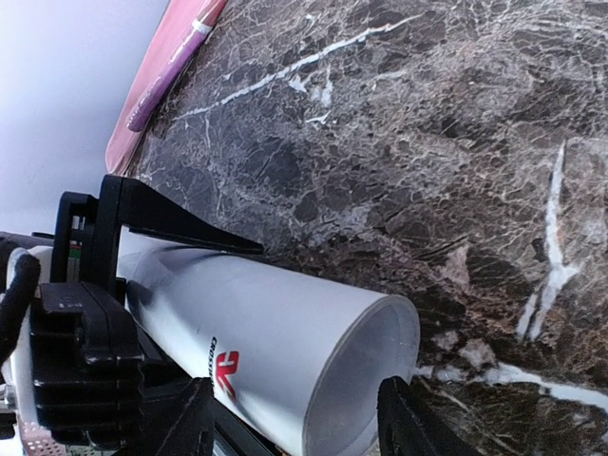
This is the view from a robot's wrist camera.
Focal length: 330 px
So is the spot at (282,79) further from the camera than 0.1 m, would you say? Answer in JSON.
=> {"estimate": true}
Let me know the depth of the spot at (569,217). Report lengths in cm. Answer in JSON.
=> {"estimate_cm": 8.5}
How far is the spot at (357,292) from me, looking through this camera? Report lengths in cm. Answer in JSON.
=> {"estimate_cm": 10.1}
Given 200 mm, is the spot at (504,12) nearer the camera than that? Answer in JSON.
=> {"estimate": true}
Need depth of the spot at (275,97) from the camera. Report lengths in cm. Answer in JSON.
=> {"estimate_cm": 20.5}
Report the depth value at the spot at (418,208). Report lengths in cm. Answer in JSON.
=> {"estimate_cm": 12.9}
